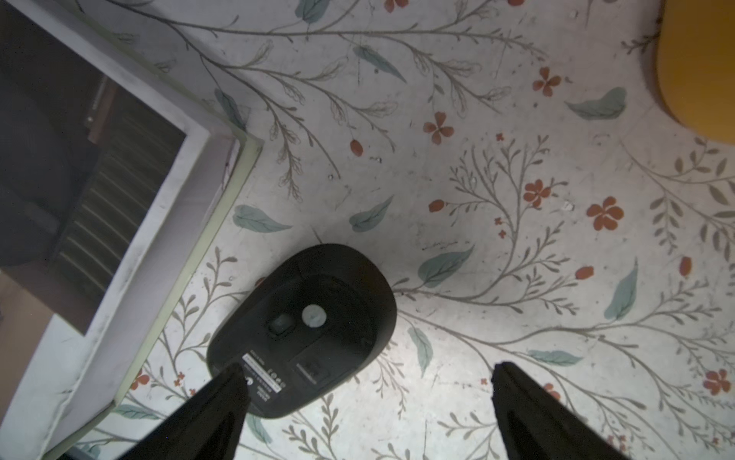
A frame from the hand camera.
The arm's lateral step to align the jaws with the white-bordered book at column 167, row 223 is 7.8 cm left.
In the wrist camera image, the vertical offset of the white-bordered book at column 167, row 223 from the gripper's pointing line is 4.4 cm up.
